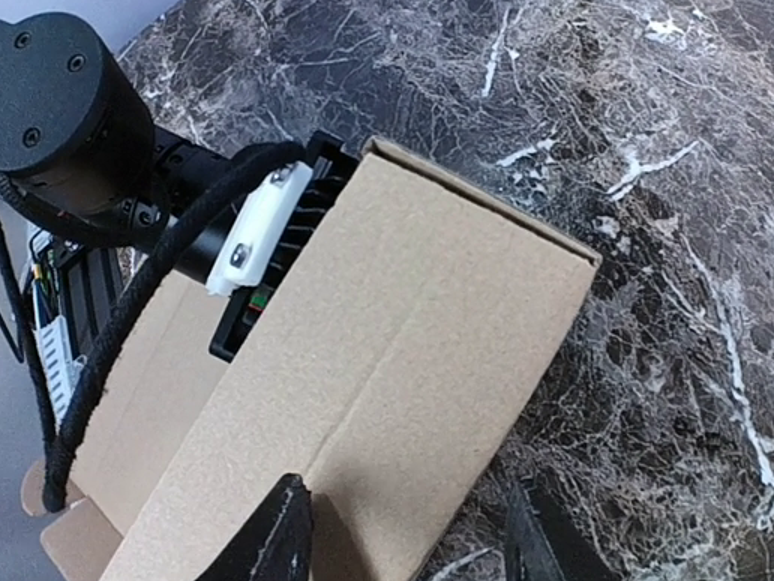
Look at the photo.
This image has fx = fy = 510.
How far left/right must the TCP travel to sit in line with the box located at (398, 353)? 0.3 cm left
Depth to the box located at (398, 353), please. Approximately 10.4 cm
Estimate the vertical offset, in the gripper frame, from the end-effector axis to the box located at (398, 353). 2.1 cm up
